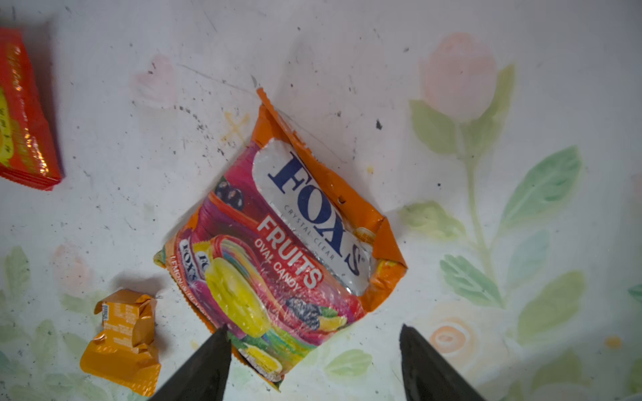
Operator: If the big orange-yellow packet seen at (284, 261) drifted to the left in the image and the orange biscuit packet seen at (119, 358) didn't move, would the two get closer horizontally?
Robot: yes
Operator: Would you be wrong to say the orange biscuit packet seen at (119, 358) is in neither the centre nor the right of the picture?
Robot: no
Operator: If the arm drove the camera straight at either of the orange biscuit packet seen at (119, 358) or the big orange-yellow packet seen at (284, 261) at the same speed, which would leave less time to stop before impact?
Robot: the big orange-yellow packet
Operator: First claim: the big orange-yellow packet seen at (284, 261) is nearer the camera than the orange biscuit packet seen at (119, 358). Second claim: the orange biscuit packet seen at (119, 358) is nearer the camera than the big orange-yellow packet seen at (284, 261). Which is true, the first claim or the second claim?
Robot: the first claim
